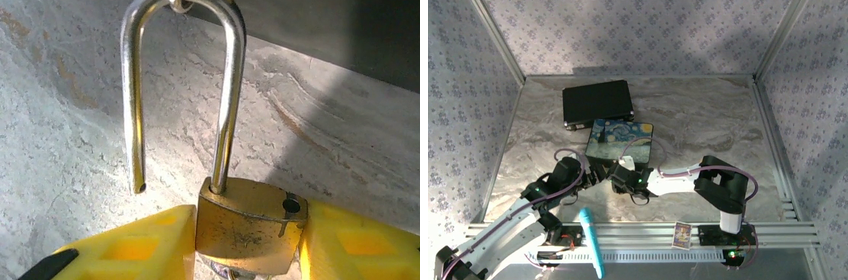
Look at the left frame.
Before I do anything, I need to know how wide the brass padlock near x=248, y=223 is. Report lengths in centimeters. 3.0 cm.
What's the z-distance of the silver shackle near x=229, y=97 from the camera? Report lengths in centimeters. 7.3 cm.
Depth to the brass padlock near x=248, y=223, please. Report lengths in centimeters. 8.0 cm.
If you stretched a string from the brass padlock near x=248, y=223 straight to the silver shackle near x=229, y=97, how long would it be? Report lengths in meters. 0.035 m.
